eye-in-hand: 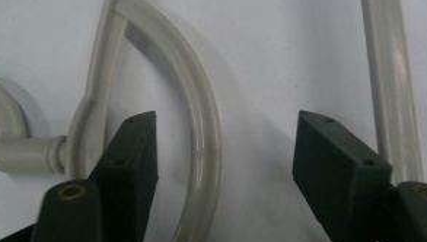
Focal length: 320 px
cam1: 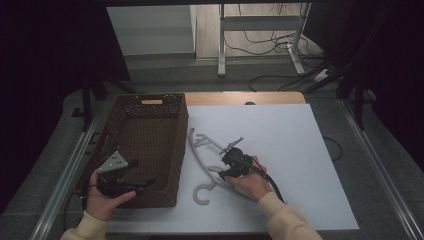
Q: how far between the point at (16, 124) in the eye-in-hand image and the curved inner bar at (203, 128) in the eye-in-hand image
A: My estimate is 0.072 m.
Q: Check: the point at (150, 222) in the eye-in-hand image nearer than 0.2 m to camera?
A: yes
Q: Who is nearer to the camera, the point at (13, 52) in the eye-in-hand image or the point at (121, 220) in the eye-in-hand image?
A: That's the point at (121, 220) in the eye-in-hand image.
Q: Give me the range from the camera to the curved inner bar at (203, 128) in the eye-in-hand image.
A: Approximately 0.115 m.
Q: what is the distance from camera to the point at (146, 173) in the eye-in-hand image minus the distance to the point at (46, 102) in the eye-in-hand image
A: -0.044 m, approximately.
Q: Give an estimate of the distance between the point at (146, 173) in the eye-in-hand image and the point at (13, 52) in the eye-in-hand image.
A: Straight line: 0.092 m.
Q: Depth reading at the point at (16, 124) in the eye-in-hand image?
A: It's about 0.118 m away.
